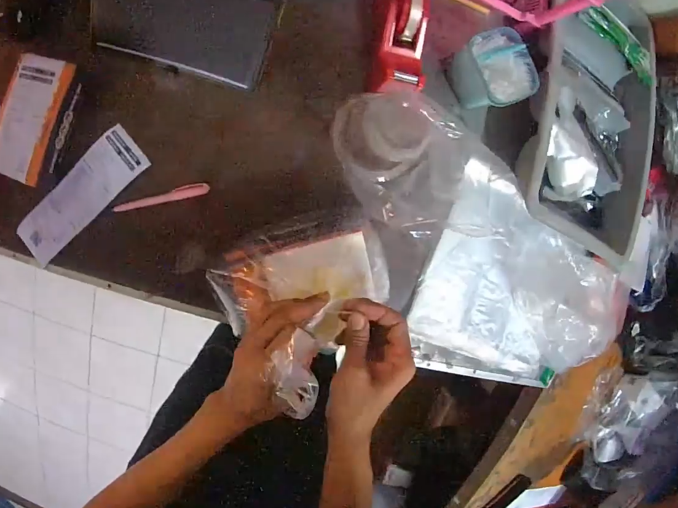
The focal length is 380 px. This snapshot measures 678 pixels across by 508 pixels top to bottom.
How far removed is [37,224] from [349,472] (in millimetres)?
544

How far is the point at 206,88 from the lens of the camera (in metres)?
0.455

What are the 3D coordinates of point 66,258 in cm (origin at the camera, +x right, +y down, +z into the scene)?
(-40.0, 0.5, 45.3)

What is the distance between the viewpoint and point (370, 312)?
1.156ft

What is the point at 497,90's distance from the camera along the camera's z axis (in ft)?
1.388

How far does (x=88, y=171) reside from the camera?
1.415ft

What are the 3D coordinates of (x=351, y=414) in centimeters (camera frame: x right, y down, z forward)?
(1.7, 14.7, 32.9)

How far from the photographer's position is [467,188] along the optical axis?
53.6 centimetres

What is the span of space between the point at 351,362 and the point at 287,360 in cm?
6.5

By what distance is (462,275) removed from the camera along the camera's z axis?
0.564m

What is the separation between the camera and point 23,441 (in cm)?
138.4

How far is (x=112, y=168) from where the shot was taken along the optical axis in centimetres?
44.1

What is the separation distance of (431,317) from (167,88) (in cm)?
50.5

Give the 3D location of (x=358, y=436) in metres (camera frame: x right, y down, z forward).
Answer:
(0.025, 0.173, 0.332)

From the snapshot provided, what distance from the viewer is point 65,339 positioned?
1.258 meters
